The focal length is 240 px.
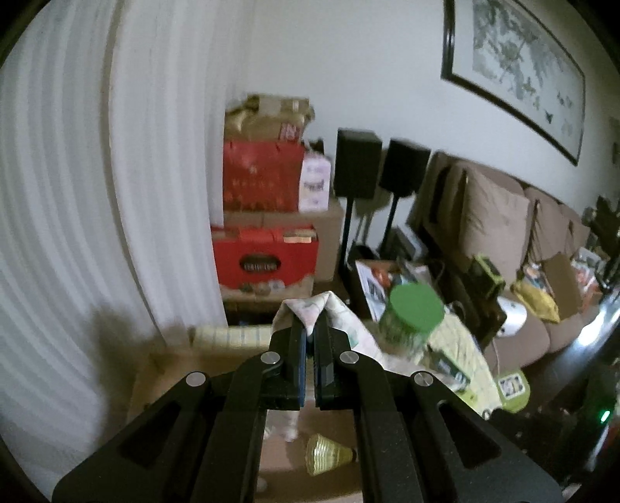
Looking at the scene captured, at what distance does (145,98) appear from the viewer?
203mm

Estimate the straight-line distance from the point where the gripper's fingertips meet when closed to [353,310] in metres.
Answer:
0.704

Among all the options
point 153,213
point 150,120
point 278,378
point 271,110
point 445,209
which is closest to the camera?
point 278,378

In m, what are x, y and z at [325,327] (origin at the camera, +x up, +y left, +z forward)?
(-0.034, -0.008, 0.101)

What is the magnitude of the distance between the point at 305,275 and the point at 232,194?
12.71 inches

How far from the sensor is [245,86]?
0.764 metres

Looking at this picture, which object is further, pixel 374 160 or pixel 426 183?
pixel 426 183

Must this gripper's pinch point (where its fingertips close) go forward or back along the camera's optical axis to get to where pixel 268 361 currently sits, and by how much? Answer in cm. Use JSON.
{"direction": "back", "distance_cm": 5.3}

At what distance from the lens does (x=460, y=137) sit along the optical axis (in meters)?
0.947

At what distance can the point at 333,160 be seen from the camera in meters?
0.986

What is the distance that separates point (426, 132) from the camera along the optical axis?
941 millimetres

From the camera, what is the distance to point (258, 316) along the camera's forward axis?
2.463 feet

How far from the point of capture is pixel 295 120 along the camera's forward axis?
0.582m

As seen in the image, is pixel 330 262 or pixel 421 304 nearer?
pixel 421 304

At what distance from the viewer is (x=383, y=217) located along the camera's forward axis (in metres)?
1.194

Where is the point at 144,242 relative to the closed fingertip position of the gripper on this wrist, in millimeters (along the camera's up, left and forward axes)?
(43, 214, 129)

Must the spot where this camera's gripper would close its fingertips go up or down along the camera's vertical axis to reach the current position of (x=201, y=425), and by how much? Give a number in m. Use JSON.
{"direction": "down", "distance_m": 0.018}

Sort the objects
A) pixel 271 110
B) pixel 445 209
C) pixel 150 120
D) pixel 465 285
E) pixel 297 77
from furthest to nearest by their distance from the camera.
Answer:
pixel 445 209 → pixel 297 77 → pixel 465 285 → pixel 271 110 → pixel 150 120

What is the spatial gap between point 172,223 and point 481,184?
3.715 feet

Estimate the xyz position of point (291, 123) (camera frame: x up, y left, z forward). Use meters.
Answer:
(0.340, 0.046, 0.583)

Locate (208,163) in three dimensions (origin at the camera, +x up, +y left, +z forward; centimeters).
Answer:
(22.2, 25.6, 54.8)

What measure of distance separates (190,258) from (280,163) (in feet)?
1.152

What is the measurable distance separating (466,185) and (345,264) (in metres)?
0.677

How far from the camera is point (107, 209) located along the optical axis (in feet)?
0.700

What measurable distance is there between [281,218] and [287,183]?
10.2 centimetres

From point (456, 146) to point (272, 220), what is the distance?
1.017m

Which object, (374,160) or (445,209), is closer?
(374,160)
